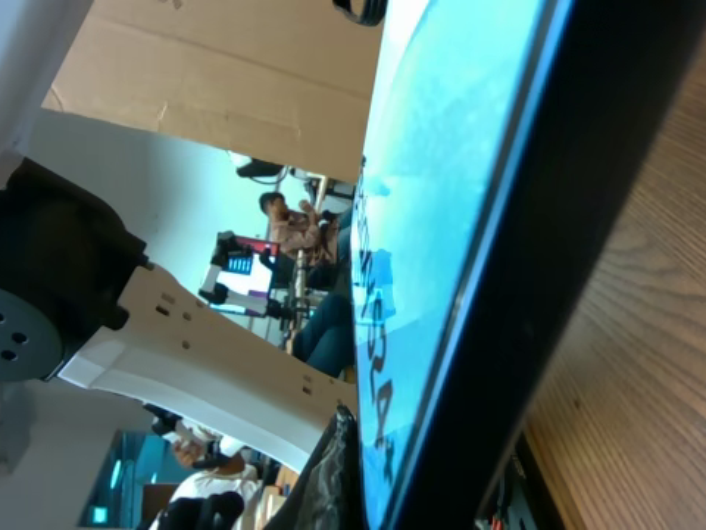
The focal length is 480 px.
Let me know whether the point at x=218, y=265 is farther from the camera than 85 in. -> yep
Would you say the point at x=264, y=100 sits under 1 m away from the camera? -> yep
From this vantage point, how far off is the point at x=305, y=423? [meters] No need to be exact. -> The depth is 0.30 m.
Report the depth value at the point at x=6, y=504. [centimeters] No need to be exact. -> Close to 392 cm.
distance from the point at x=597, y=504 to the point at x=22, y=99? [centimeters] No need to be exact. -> ~39 cm
